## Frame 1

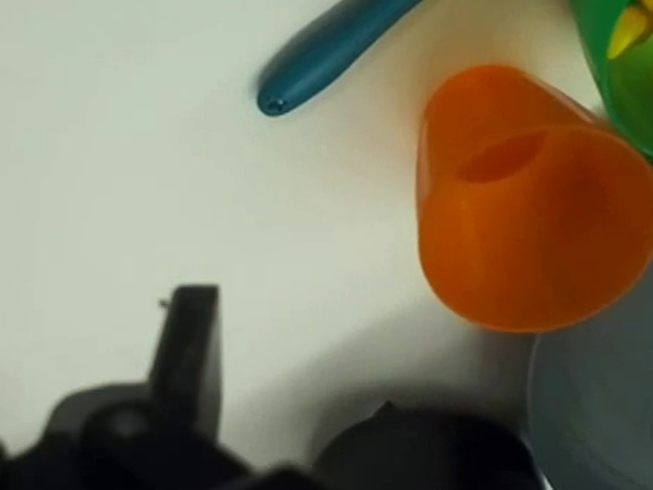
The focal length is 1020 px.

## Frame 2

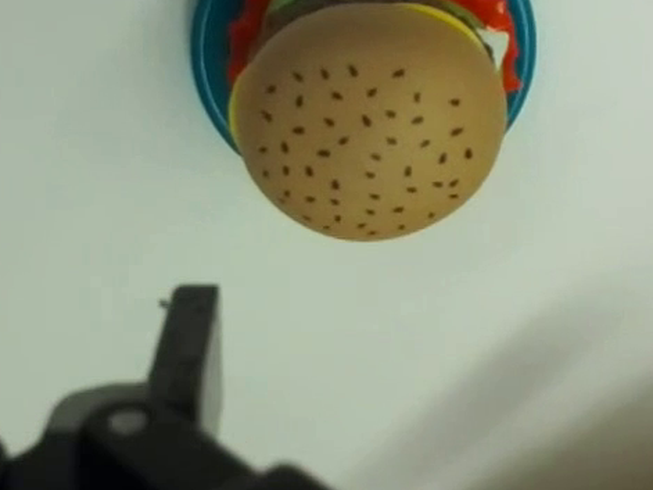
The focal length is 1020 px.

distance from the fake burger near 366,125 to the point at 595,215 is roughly 122 millimetres
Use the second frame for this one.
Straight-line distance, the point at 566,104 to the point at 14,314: 202 millimetres.
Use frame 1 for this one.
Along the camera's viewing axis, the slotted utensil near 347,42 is 359 millimetres out.
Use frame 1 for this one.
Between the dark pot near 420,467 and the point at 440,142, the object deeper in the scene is the dark pot near 420,467.
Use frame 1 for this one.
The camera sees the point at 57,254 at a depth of 410 millimetres.
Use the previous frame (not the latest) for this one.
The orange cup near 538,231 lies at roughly 380 millimetres from the camera.
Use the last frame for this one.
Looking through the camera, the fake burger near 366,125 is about 241 millimetres away.
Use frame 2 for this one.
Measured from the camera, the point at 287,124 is 245 millimetres away.
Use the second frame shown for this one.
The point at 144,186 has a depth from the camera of 330 millimetres.
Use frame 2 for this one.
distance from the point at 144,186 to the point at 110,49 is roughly 49 millimetres
